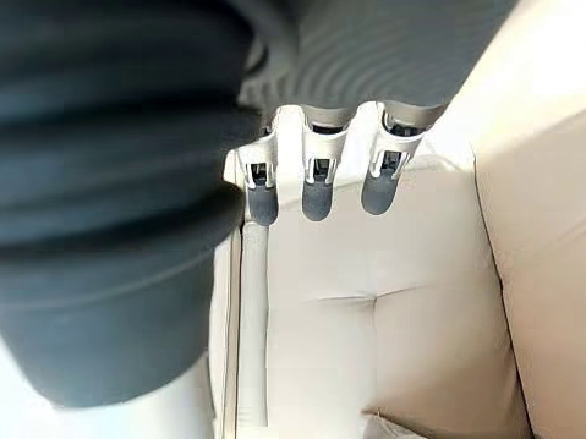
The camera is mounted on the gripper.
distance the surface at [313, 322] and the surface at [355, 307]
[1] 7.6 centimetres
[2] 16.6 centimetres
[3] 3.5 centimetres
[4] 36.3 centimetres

1

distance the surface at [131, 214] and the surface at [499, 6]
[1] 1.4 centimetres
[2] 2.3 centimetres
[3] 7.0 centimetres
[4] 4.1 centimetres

3

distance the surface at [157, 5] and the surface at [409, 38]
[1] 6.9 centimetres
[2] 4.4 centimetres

2

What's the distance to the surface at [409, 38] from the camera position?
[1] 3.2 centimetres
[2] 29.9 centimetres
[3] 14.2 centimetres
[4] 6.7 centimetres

4

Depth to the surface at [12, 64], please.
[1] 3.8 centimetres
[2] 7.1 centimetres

1

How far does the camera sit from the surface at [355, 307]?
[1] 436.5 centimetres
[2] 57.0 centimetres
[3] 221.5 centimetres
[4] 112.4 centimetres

2

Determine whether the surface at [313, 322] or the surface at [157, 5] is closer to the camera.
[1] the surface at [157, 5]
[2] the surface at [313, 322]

1

